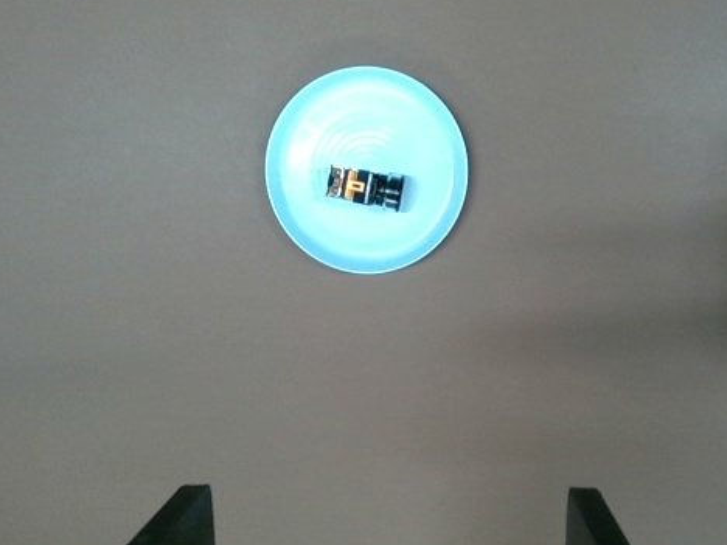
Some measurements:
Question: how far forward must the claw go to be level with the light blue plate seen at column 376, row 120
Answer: ~0.401 m

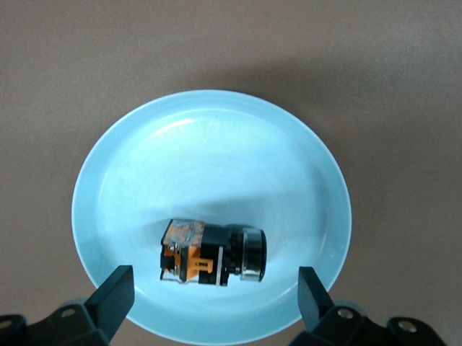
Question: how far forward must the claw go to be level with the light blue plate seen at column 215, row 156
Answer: ~0.027 m

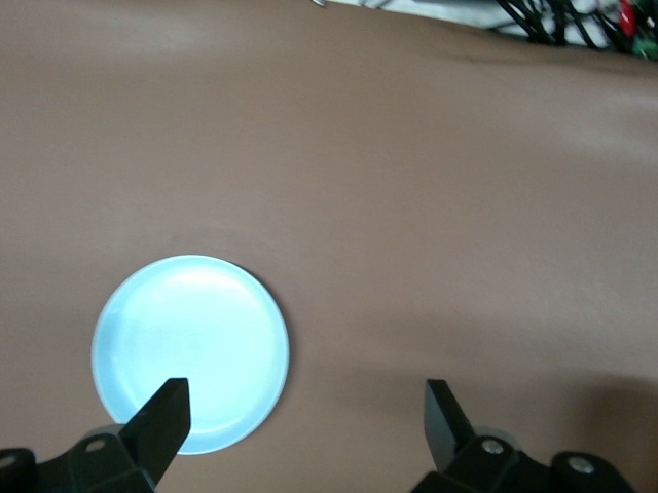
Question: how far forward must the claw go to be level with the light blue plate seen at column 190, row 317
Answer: ~0.223 m

